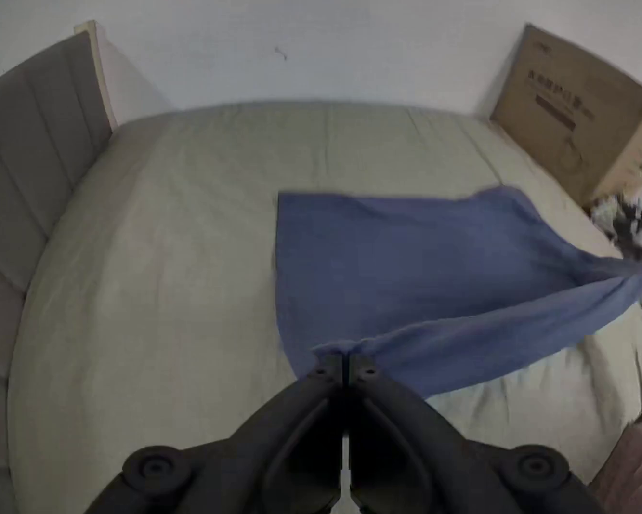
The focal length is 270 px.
measured depth of the surface at (240,208) = 0.474 m
the surface at (337,273) distance to camera = 0.404 m
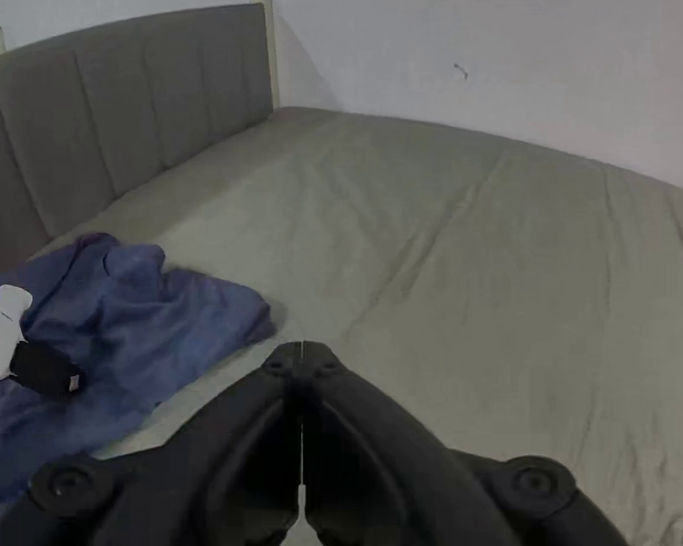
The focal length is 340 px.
measured depth of the surface at (398,242) = 0.482 m
the surface at (159,67) distance to camera = 0.535 m
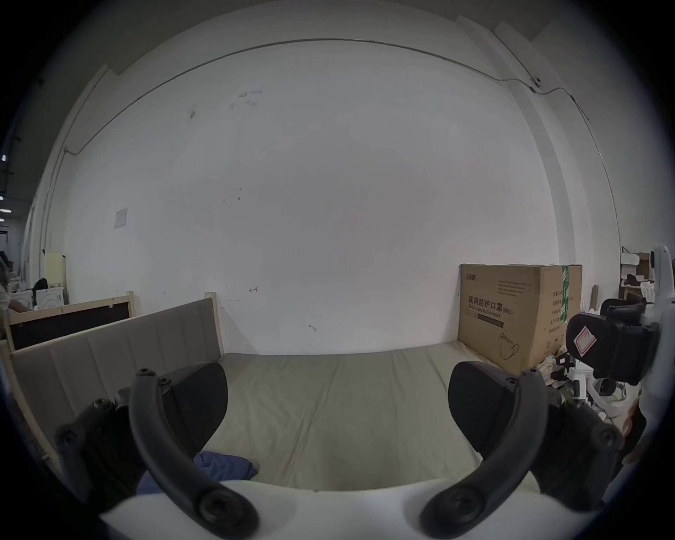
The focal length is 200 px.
measured depth of the surface at (387,317) = 1.101 m
the surface at (301,422) distance to camera = 0.528 m
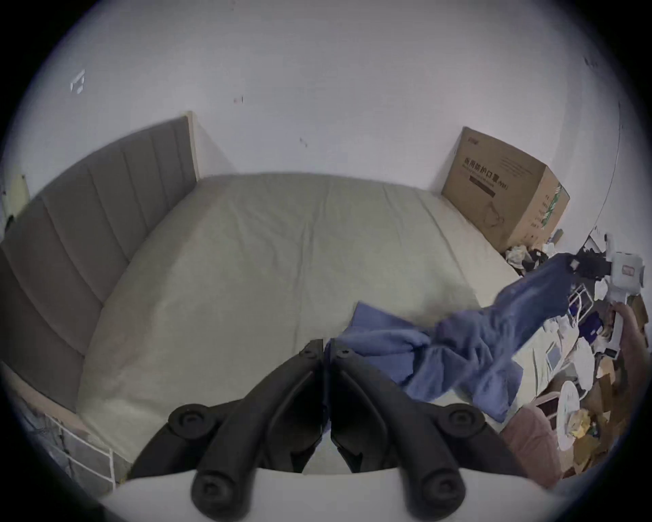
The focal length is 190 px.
measured depth of the surface at (354,309) = 0.396 m
the surface at (348,363) distance to camera = 0.082 m
